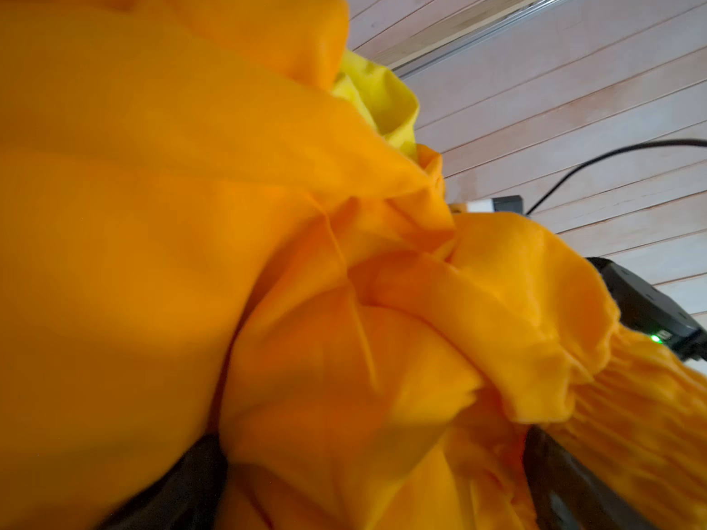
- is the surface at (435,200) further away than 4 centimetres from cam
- yes
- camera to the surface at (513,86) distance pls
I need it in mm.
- 645 millimetres
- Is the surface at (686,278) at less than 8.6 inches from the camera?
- no
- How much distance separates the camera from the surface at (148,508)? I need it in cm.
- 6.7 centimetres
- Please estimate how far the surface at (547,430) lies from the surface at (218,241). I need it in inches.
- 4.4 inches
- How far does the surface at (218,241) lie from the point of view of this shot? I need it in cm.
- 6.9 centimetres
